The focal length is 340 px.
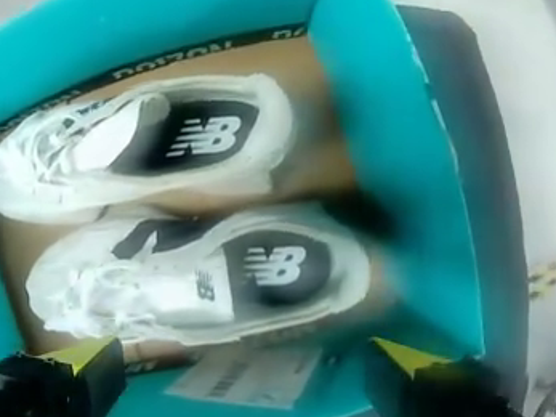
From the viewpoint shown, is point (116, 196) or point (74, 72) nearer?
point (116, 196)

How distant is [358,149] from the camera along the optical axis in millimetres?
284

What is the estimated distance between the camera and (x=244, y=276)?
259 millimetres

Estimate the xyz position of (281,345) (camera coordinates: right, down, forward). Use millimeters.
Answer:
(4, 115, 268)

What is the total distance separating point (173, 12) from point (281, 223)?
0.17m

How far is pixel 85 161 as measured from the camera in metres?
0.20

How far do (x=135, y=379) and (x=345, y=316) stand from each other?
0.649 ft

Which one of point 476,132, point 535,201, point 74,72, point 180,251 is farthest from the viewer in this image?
point 535,201

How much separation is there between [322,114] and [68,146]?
8.58 inches

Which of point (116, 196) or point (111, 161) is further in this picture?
point (116, 196)

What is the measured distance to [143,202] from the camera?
0.947 ft

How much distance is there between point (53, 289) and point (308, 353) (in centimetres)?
21.3

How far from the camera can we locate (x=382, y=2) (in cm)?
16.5

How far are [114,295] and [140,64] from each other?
20.3cm

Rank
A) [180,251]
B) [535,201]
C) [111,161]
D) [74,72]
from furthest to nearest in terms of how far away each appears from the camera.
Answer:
[535,201]
[74,72]
[180,251]
[111,161]

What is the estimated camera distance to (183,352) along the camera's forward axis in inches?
11.49

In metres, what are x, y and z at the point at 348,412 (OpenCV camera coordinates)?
(0.041, 0.113, 0.161)

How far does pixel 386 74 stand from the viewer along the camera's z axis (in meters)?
0.19

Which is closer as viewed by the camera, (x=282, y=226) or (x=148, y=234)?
(x=282, y=226)

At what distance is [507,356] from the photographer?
345 millimetres

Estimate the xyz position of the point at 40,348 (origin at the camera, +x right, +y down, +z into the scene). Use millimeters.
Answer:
(-258, 154, 281)

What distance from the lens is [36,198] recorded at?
0.21m

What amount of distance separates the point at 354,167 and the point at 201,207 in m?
0.14
